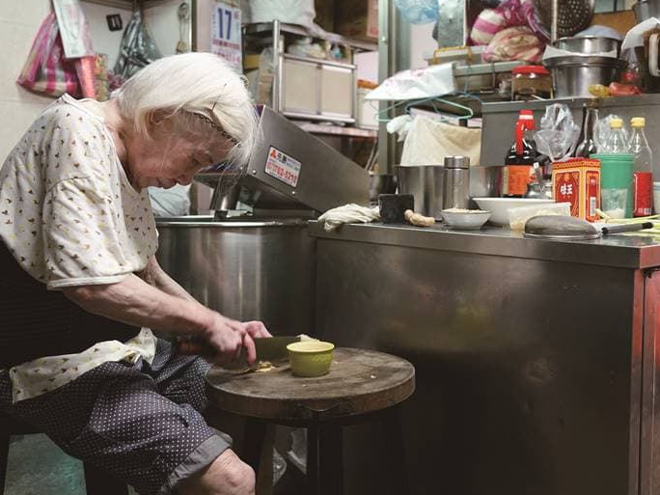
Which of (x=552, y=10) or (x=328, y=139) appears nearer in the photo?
(x=552, y=10)

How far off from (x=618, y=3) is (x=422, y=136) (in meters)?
1.24

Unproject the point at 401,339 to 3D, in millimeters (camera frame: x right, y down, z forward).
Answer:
(203, 255, 2173)

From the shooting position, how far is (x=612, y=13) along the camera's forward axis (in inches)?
137

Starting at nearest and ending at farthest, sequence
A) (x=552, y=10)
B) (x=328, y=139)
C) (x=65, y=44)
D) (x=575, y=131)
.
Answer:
1. (x=575, y=131)
2. (x=552, y=10)
3. (x=65, y=44)
4. (x=328, y=139)

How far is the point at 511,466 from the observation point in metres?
1.92

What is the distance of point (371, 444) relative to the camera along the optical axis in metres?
2.30

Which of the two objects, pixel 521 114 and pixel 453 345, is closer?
pixel 453 345

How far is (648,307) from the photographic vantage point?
5.53 feet

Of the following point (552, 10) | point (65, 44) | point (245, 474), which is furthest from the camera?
point (65, 44)

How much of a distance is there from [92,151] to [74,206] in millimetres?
129

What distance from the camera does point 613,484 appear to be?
1.71 meters

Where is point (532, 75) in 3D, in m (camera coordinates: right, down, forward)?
(0.84, -0.71, 3.11)

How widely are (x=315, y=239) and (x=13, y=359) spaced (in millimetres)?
945

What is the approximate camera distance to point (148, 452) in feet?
5.41

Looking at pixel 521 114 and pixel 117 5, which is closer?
pixel 521 114

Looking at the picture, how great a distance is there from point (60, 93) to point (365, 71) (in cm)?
334

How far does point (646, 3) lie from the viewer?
106 inches

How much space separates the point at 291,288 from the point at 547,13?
1697 mm

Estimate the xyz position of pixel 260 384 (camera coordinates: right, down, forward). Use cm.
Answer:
(-15, 30, 174)

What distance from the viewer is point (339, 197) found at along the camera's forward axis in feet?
11.1

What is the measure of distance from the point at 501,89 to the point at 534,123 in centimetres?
83

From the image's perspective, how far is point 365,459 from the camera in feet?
7.59
